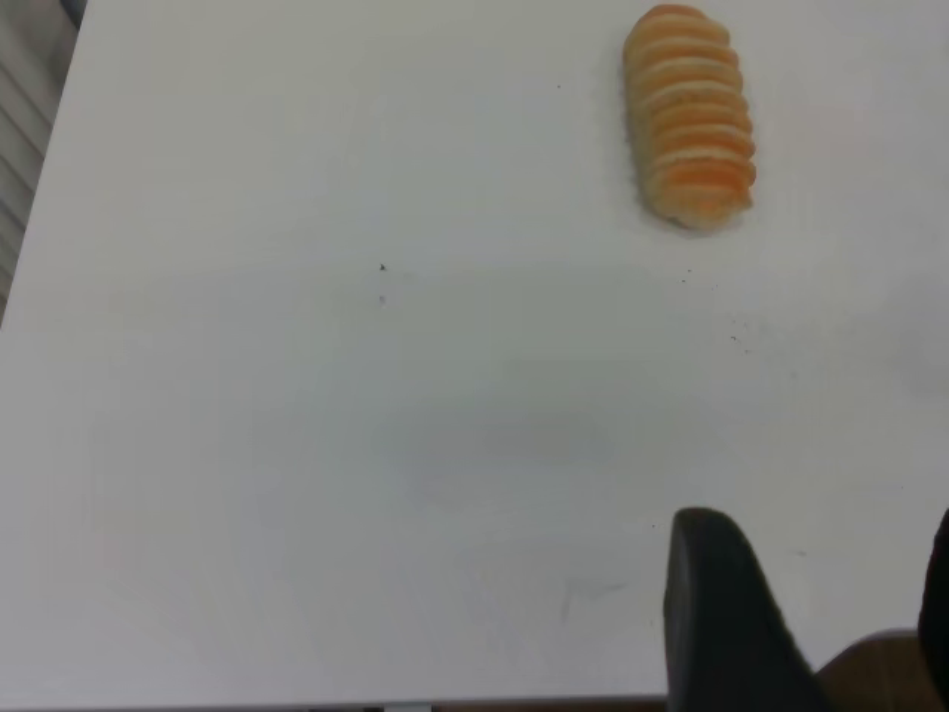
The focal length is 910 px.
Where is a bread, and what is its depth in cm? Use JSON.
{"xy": [690, 125], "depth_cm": 49.1}
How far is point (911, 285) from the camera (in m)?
0.481
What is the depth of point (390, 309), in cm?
49.5
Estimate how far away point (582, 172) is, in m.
0.529
